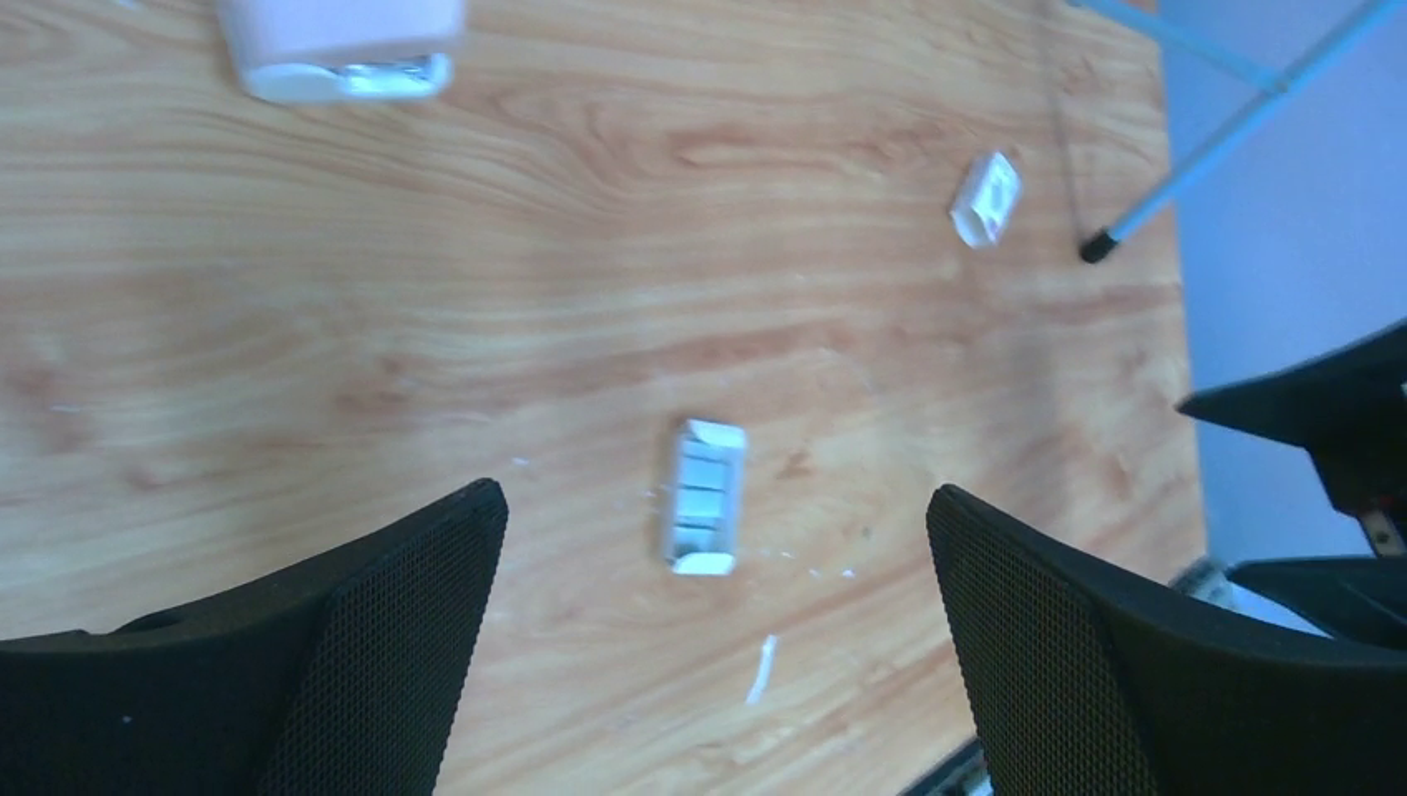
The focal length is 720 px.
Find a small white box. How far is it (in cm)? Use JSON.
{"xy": [989, 194], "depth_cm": 44.1}
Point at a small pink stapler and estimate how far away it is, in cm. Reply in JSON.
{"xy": [349, 50], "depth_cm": 21.1}
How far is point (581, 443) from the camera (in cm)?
29.3
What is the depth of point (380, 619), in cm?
9.5
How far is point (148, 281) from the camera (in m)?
0.21
